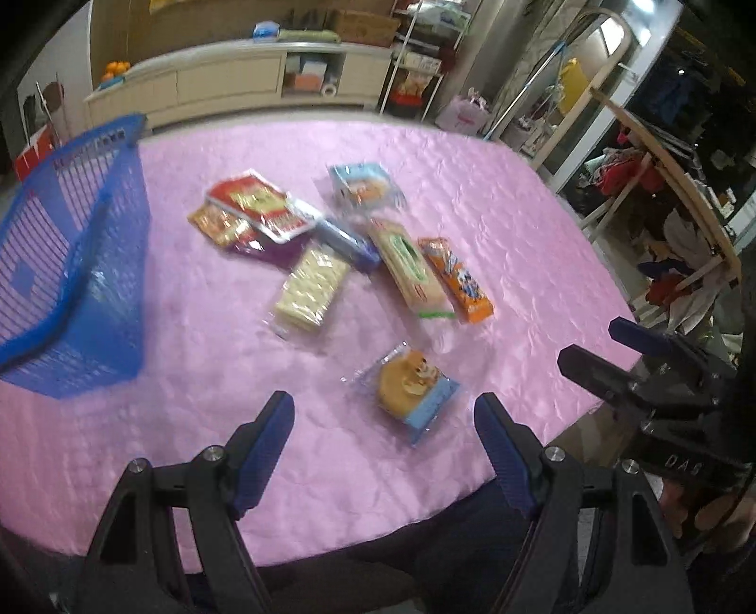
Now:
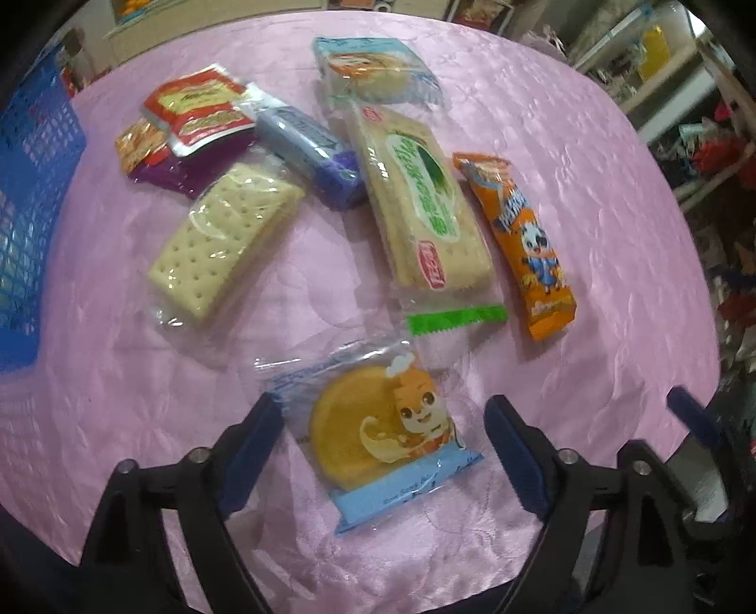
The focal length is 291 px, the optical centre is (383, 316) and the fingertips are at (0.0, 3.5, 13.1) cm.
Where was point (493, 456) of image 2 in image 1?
[466, 380]
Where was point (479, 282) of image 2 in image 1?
[441, 299]
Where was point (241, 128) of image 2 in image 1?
[304, 228]
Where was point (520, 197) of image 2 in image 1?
[454, 257]
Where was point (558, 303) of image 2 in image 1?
[482, 306]
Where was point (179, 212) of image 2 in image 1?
[275, 275]
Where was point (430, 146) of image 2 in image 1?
[406, 237]
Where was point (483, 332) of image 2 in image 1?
[446, 322]
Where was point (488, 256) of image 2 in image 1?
[442, 288]
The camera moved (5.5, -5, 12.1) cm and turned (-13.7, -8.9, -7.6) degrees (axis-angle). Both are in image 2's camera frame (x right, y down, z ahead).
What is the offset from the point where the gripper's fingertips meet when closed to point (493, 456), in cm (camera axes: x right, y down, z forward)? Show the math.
In image 1: (466, 380)
Lens distortion: too large to triangulate
Estimated depth ≈ 11.3 cm
Right of the camera ≈ 4.9 cm
Down from the camera ≈ 6.2 cm
Offset = (right, down, depth) - fingertips = (4.9, 6.2, 11.3) - (0.0, 3.5, 13.1) = (4.9, 2.7, -1.8) cm
Between the fingers? no
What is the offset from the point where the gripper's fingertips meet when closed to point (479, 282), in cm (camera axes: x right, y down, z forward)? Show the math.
In image 1: (441, 299)
Lens distortion: small
Without the rotation = (441, 299) rotated by (13.7, 8.9, 7.6) degrees = (500, 236)
Parallax in y = 236 - 282 = -46 px
Pixels from centre = 236 - 316 = -80 px
Depth = (focal length × move down - pixels from centre × move ahead) / parallax = (291 × (-5) - (-80) × 12.1) / (-46) = (-1455 - (-968)) / (-46) = -487 / (-46) = 10.6 cm
Right of the camera ≈ 3.7 cm
Down from the camera ≈ -1.3 cm
Offset = (right, down, depth) - fingertips = (3.7, -1.3, 10.6) - (0.0, 3.5, 13.1) = (3.7, -4.8, -2.5) cm
Between the fingers? no
